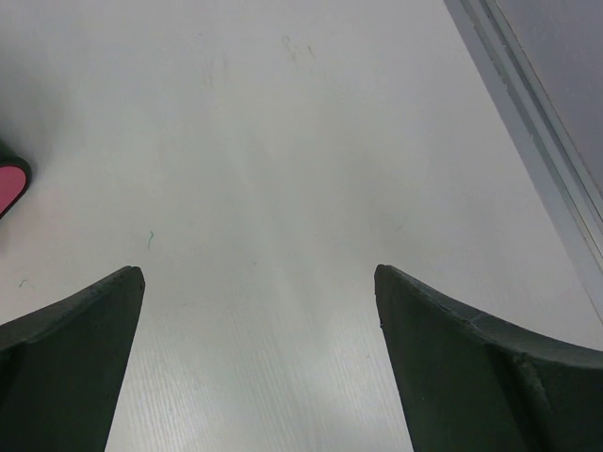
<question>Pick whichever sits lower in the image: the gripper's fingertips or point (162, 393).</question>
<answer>point (162, 393)</answer>
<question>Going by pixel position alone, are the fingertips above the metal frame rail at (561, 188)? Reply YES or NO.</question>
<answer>NO</answer>
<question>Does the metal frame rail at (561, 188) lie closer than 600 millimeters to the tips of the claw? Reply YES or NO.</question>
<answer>YES</answer>
